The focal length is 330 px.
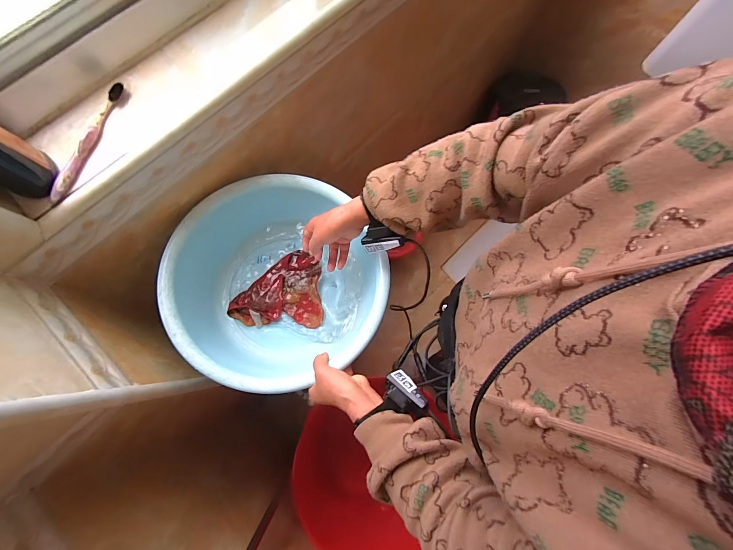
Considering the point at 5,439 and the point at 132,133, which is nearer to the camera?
the point at 5,439

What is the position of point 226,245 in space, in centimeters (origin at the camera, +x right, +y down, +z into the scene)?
(-29.4, -6.1, 69.0)

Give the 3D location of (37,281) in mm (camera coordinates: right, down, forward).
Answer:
(-457, 9, 454)

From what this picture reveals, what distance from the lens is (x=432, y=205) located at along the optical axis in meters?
0.44

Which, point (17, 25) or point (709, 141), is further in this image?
point (17, 25)

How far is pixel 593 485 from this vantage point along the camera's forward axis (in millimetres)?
191

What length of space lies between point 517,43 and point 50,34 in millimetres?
1217

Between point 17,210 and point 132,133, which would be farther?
point 132,133

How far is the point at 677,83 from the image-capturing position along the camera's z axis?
0.23m

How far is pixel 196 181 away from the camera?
556 mm

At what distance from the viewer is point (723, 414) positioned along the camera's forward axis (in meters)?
0.13

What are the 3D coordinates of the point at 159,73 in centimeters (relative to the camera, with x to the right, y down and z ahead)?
(-30.2, -29.3, 47.6)

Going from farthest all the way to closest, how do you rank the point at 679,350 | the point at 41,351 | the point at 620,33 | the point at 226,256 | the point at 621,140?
the point at 620,33, the point at 226,256, the point at 41,351, the point at 621,140, the point at 679,350

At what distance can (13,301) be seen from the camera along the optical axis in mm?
392

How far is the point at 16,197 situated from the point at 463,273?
129.1 centimetres

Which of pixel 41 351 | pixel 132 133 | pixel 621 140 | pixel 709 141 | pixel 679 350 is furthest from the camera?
pixel 132 133

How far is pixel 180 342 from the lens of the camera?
0.50 meters

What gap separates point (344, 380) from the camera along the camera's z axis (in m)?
0.47

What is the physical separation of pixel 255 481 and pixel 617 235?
2.964 ft

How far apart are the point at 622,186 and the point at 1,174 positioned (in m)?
0.61

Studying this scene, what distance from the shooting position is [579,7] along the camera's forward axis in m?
0.99

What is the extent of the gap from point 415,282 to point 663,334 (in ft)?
3.91

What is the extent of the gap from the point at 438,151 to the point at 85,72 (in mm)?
499
